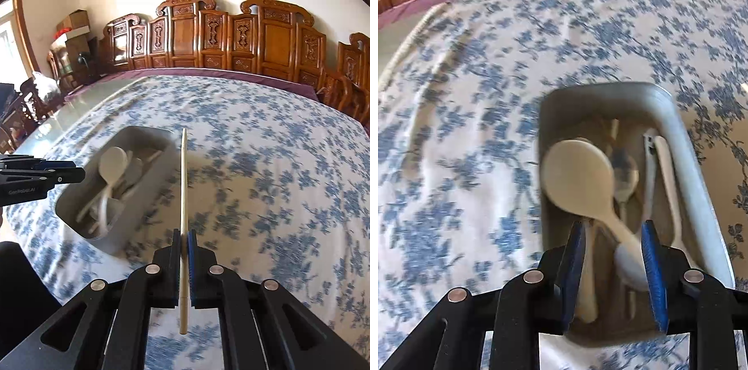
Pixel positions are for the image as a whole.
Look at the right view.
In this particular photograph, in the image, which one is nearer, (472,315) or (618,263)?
(472,315)

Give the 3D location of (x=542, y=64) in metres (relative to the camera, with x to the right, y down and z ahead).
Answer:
(-0.034, -0.162, 0.324)

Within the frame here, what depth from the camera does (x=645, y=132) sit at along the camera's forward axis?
254 mm

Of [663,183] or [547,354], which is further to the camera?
[663,183]

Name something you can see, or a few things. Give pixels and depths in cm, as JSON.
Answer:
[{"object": "grey tray", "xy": [692, 172], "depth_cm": 18.6}, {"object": "metal spoon", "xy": [628, 174], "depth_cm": 21.9}, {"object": "floral-clothed counter", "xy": [456, 114], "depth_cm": 29.9}, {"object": "pale paddle", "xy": [580, 178], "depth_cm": 20.4}]

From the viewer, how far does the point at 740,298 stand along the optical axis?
6.5cm

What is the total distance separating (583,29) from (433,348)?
17.02 inches

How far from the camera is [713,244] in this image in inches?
6.31

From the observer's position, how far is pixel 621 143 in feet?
0.826

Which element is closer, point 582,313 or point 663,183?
point 582,313

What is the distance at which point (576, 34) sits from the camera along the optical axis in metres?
0.354

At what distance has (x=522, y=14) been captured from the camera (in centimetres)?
40.7

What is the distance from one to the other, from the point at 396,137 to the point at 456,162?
0.127 m

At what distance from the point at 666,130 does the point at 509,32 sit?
12.65 inches

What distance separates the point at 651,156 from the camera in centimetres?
23.8

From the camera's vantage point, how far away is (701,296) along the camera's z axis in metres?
0.066

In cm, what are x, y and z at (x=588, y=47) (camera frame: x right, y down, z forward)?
(3.0, -19.9, 33.3)

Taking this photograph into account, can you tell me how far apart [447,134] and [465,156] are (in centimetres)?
4.7
